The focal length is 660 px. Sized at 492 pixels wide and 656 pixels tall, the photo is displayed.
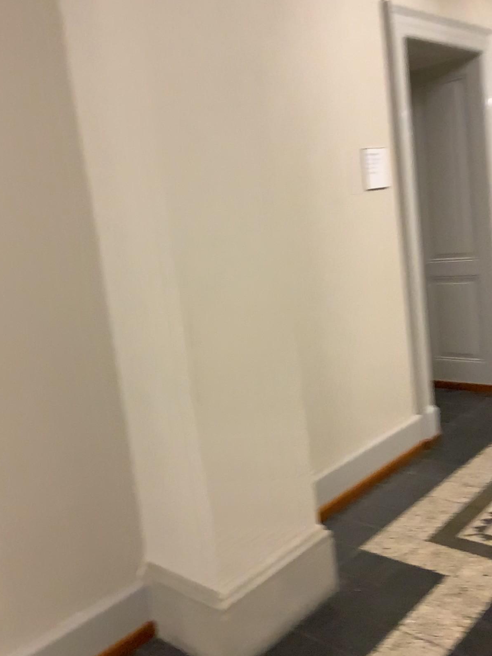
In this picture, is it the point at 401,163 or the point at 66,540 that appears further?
the point at 401,163

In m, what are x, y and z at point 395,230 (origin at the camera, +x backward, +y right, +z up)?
(-3.56, 0.80, 0.52)

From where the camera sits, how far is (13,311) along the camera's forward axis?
1979mm

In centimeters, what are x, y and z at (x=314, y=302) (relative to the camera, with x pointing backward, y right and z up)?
(-281, 29, 11)

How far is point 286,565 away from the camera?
7.61 ft

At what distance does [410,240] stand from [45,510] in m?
2.44

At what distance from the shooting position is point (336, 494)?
3203mm

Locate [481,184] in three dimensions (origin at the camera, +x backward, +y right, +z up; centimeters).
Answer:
(-452, 161, 98)

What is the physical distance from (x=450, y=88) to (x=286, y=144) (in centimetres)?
288

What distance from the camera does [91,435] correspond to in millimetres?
2202

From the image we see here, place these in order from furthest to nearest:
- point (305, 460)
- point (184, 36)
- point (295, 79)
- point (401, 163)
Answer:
point (401, 163), point (295, 79), point (305, 460), point (184, 36)

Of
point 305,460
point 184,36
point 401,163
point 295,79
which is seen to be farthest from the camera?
point 401,163

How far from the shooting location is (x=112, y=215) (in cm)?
218

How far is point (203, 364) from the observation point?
2039mm

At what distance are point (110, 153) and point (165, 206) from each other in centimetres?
32

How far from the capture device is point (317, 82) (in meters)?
3.02

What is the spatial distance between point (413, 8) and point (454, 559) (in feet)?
9.36

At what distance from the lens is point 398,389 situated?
11.9ft

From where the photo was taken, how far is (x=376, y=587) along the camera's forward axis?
2.54 m

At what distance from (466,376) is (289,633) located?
9.98 feet

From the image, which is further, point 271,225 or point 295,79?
point 295,79

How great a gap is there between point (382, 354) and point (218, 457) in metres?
1.63
